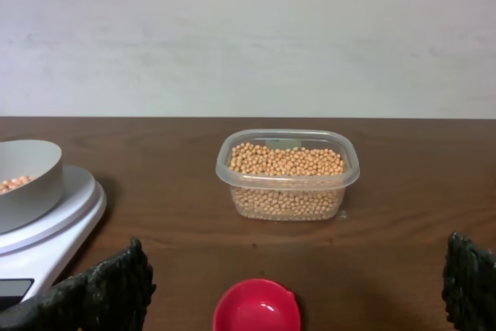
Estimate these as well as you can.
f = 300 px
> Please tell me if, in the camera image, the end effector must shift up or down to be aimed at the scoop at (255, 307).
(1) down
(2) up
(1) down
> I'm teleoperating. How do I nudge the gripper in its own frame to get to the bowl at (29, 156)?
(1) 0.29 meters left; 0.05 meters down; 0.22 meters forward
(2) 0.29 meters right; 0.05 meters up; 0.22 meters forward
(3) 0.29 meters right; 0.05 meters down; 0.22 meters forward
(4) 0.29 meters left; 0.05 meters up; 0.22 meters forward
(1) 0.29 meters left; 0.05 meters down; 0.22 meters forward
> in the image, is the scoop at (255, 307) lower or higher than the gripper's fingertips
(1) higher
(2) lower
(2) lower
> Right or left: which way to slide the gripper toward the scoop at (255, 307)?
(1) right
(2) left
(2) left
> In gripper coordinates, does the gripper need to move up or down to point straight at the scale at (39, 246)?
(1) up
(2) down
(2) down
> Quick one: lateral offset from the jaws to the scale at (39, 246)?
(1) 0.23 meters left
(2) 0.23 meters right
(1) 0.23 meters left
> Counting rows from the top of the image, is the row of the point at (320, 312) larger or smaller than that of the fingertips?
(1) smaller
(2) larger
(2) larger
